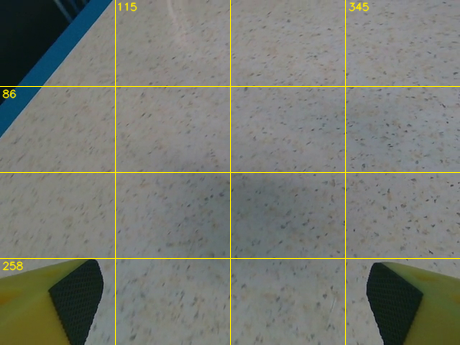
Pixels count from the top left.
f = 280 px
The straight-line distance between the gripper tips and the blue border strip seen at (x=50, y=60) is 0.364 m.
